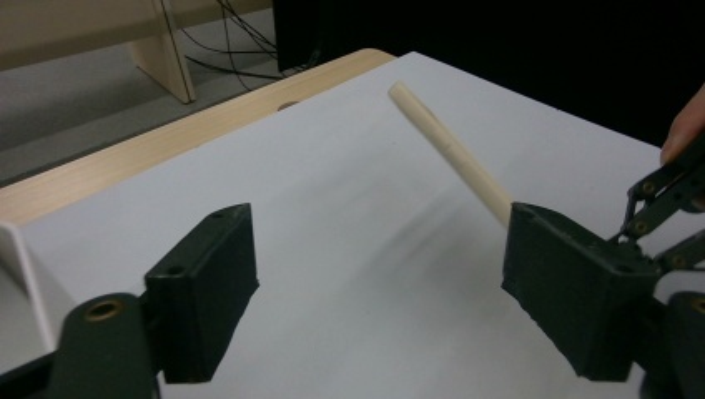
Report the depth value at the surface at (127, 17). Its depth is about 137.3cm.
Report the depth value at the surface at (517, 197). Its depth is about 36.7cm.
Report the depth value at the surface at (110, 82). Its depth is about 183.4cm.
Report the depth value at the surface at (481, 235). Its depth is about 32.8cm.
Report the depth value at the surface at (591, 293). Its depth is about 7.0cm.
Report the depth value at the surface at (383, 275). Its depth is about 29.3cm.
